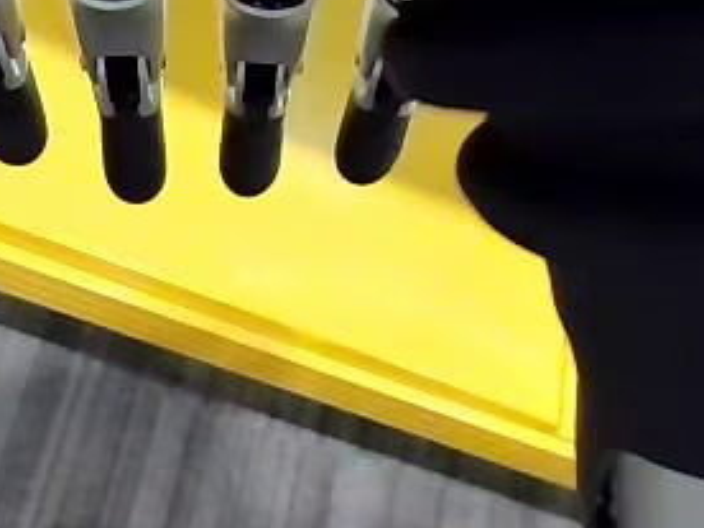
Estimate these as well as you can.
Query: Work out which of pixel (x=432, y=264) and pixel (x=88, y=335) is closer to the camera.
Result: Pixel (x=432, y=264) is closest.
Query: what is distance of pixel (x=445, y=212) to the camera
Result: Maybe 0.500m.
Query: Measure pixel (x=179, y=506) to pixel (x=88, y=335), straight line.
Result: They're about 0.153m apart.
Query: How far is pixel (x=621, y=312) from me, looking through this camera?
Result: It's roughly 0.089m from the lens.
Query: How distant is pixel (x=220, y=455) from pixel (x=445, y=212)?
Result: Approximately 0.268m.
